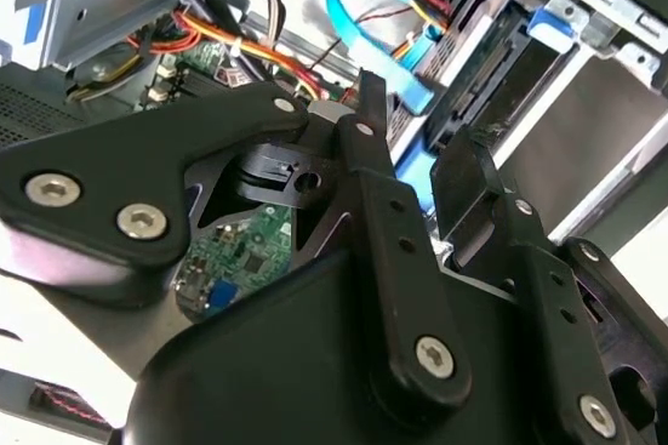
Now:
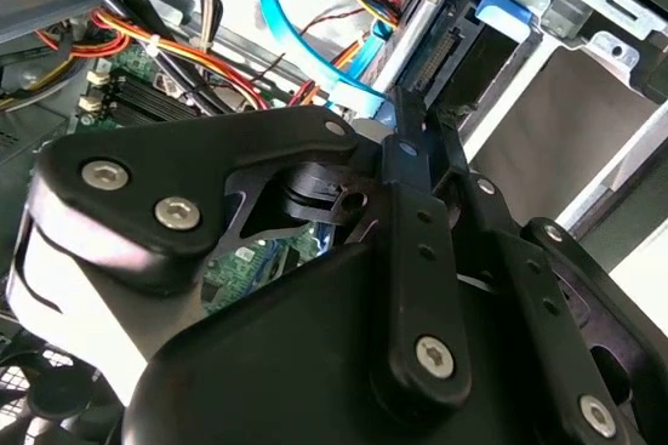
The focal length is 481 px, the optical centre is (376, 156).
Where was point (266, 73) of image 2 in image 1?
[315, 67]
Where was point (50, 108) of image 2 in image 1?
[118, 98]
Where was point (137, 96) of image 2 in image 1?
[197, 86]
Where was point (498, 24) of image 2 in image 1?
[547, 39]
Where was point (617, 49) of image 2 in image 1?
[641, 57]
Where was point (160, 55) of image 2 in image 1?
[239, 54]
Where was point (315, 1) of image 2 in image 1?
[361, 1]
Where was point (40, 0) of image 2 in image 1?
[130, 8]
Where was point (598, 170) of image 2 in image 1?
[622, 156]
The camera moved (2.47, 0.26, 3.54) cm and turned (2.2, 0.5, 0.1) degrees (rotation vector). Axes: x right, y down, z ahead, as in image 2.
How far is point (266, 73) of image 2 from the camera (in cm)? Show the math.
In image 1: (315, 67)
Lens distortion: small
With the camera's turn undone = (315, 67) rotated by (-2.2, -0.5, -0.1) degrees = (311, 86)
Shift in x = 311 - 266 = 45 px
Pixels from centre = 311 - 376 = -65 px
Depth = (focal length · move right - pixels from centre · move ahead) / shift = (481 · 2.47 - (-65) · 3.54) / 45 = (1188.07 - (-230.1)) / 45 = 1418.17 / 45 = 31.5 cm
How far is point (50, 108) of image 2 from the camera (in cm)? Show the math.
In image 1: (118, 98)
Lens distortion: small
With the camera's turn undone = (118, 98) rotated by (-2.2, -0.5, -0.1) degrees = (113, 117)
Shift in x = 113 - 50 = 63 px
Pixels from centre = 113 - 376 = -263 px
Depth = (focal length · move right - pixels from centre · move ahead) / shift = (481 · 2.47 - (-263) · 3.54) / 63 = (1188.07 - (-931.02)) / 63 = 2119.09 / 63 = 33.6 cm
